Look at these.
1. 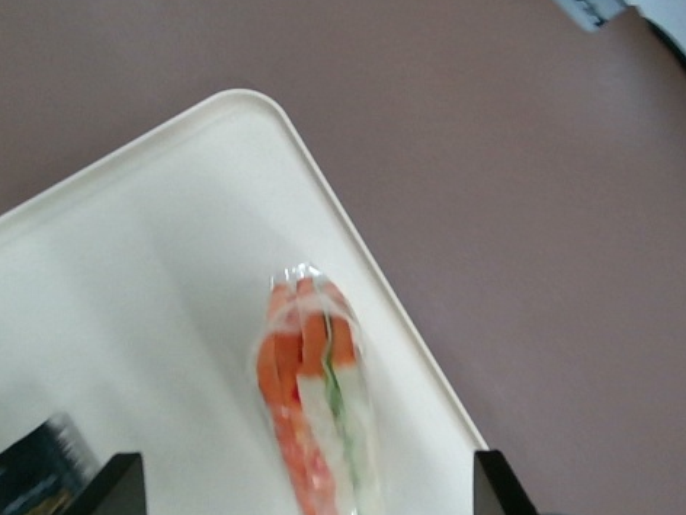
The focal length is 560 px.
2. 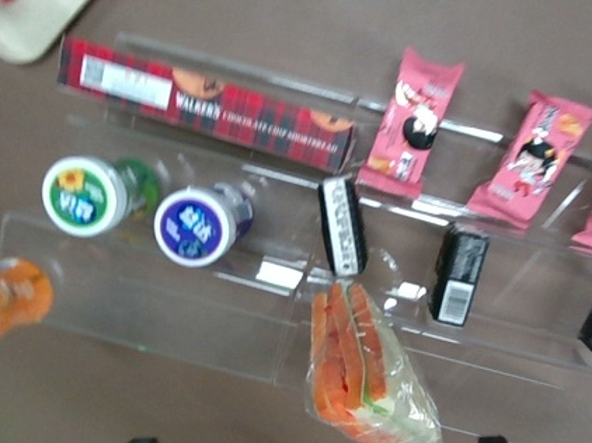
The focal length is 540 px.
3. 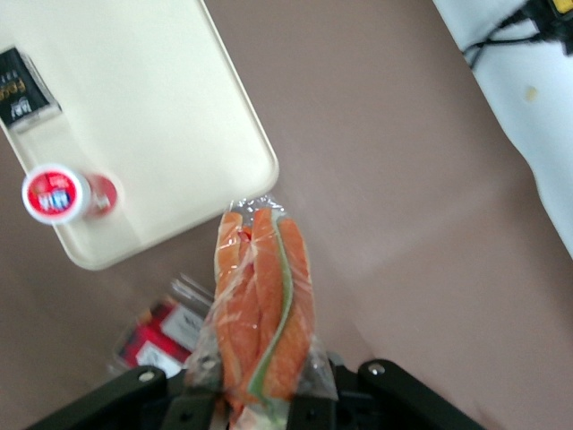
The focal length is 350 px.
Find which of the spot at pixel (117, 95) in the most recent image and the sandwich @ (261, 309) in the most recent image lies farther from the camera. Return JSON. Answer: {"value": "spot at pixel (117, 95) in the most recent image"}
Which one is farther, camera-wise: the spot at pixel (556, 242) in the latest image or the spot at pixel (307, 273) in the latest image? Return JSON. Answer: {"value": "spot at pixel (556, 242) in the latest image"}
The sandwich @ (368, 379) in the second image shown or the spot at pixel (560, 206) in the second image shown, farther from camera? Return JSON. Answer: {"value": "spot at pixel (560, 206) in the second image shown"}
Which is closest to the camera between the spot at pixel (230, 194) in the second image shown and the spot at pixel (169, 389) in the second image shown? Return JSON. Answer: {"value": "spot at pixel (230, 194) in the second image shown"}
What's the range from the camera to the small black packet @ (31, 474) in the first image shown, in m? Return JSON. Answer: {"value_m": 0.307}
